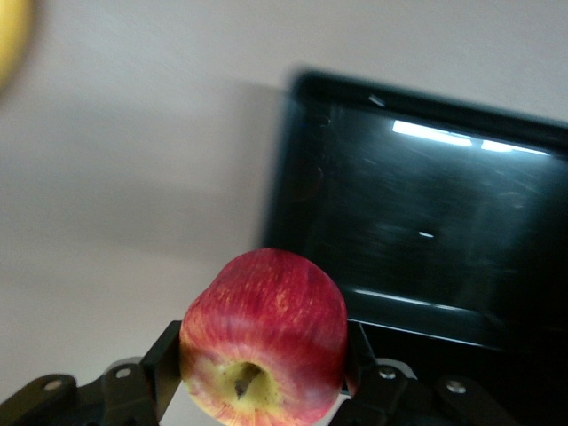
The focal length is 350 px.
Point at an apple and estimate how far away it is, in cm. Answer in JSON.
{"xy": [264, 342], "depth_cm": 12.1}
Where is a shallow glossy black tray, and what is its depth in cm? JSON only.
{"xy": [425, 222], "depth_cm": 34.2}
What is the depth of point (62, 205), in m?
0.36
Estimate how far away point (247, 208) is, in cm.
35.1
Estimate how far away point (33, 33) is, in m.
0.32
